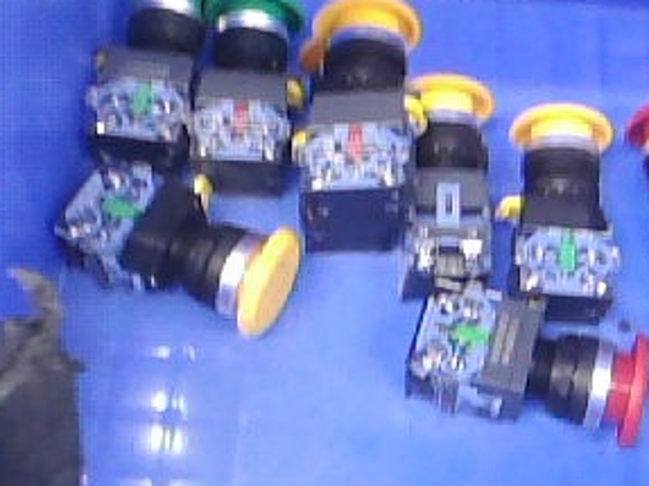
How far is the spot at (455, 466) from where the picture was taken? 37 centimeters
Estimate, in the real 3D scene, the distance from the spot at (145, 59) to the spot at (342, 68). 8 centimeters
What's the distance from my viewpoint to the spot at (342, 68)? 38 centimeters
For this image, determine the depth of the spot at (218, 322). 40 centimeters
depth of the spot at (32, 224) 37 centimeters
